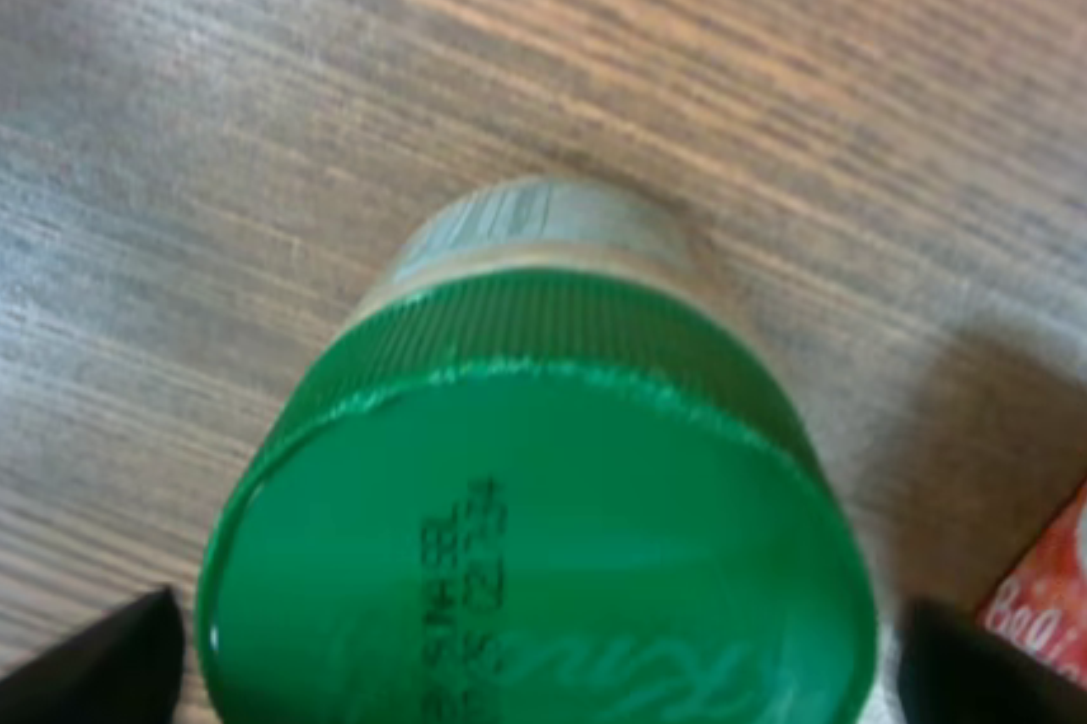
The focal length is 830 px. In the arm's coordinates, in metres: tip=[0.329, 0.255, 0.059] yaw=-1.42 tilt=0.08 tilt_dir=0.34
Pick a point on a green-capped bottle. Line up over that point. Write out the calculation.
Green-capped bottle: pixel (537, 542)
Spot straight below the gripper: (538, 635)
Error right in the picture ≈ 0.000 m
Error up in the picture ≈ 0.021 m
Picture right, in the arm's axes = (cos(yaw), sin(yaw)) = (cos(-1.42), sin(-1.42)) = (0.150, -0.989)
Picture up, in the arm's axes = (-sin(yaw), cos(yaw)) = (0.989, 0.150)
Move = error right × picture right + error up × picture up = 0.000 × (0.150, -0.989) + 0.021 × (0.989, 0.150) = (0.021, 0.003) m
New position = tip + move = (0.329, 0.255) + (0.021, 0.003) = (0.350, 0.258) m
Distance to move = √(0.021² + 0.003²) = 0.021 m
Lined up to begin with (within 0.02 m)? 0.021 ≥ 0.02, so no
